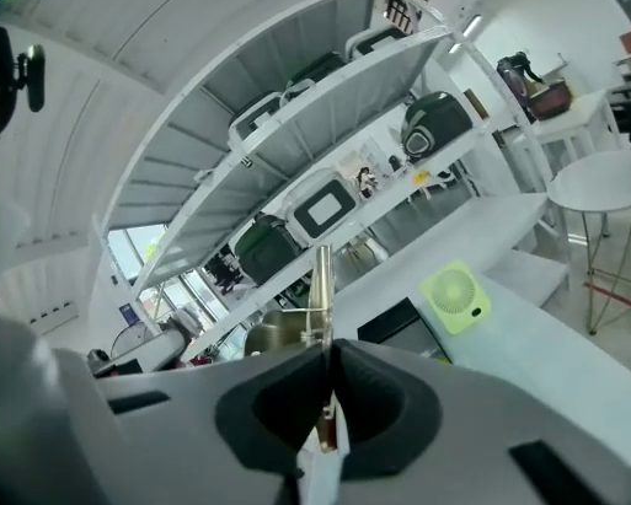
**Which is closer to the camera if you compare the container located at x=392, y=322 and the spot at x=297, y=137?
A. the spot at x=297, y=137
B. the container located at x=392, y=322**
B. the container located at x=392, y=322

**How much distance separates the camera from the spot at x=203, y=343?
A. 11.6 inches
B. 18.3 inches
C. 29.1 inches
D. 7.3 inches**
C. 29.1 inches

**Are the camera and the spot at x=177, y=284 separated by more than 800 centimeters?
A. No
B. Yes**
A. No

